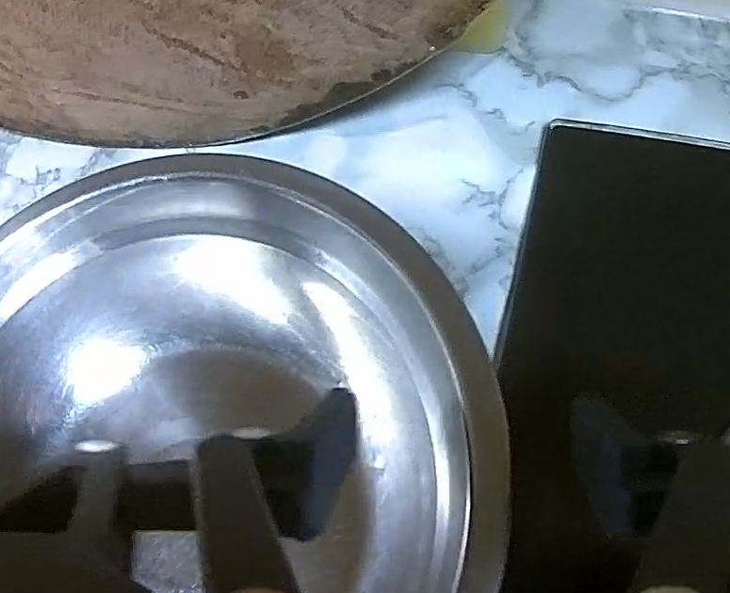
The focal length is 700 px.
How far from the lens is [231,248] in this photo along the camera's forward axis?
0.21m

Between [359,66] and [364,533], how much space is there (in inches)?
5.76

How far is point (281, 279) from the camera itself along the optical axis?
204 millimetres

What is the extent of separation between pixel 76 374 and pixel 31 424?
23 mm

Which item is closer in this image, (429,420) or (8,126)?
(429,420)

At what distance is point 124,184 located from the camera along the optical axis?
0.20 metres

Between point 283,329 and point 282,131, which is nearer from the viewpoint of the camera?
point 283,329

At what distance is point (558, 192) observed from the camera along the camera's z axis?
239 mm

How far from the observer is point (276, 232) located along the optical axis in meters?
0.20

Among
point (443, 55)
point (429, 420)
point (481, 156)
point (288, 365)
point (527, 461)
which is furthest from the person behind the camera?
point (443, 55)

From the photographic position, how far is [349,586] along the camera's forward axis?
183 mm

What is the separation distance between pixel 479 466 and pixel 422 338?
0.119 feet

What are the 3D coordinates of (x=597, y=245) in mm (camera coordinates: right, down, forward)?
(77, -17, 225)

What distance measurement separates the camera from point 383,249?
17.7 centimetres

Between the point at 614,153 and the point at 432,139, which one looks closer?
the point at 614,153

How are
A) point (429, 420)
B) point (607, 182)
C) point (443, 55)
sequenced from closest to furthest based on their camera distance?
point (429, 420) → point (607, 182) → point (443, 55)

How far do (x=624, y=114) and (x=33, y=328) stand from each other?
0.754 ft

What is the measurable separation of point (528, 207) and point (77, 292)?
0.508ft

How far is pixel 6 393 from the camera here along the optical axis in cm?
20.6

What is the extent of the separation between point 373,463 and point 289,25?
0.449ft

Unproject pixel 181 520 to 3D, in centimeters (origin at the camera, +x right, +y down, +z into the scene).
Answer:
(-2.6, 3.1, 9.2)

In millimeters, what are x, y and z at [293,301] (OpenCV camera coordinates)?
(-21, 2, 205)

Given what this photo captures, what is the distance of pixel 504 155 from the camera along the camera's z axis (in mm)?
256
